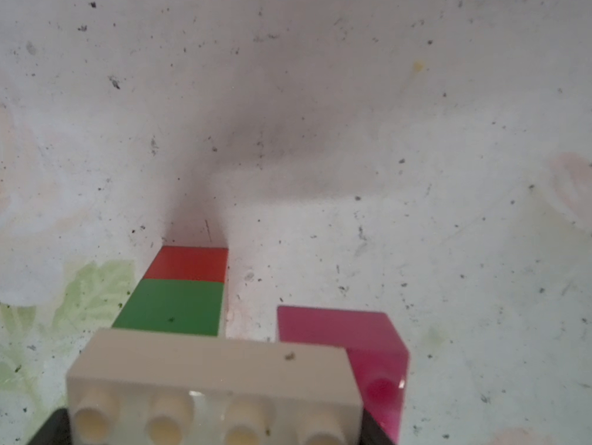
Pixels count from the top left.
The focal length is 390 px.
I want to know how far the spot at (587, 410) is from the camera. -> 8.9 in.
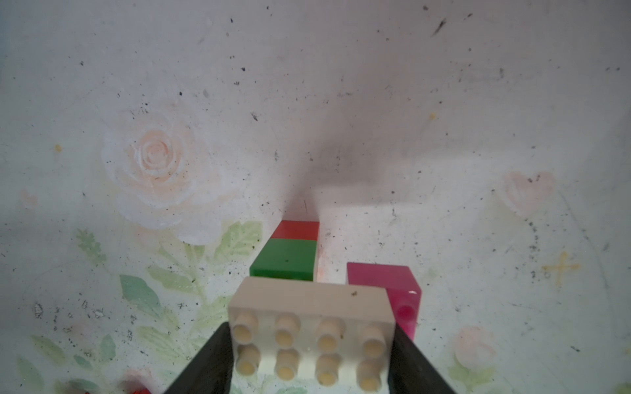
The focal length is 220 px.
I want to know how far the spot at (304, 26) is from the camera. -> 5.9 in.
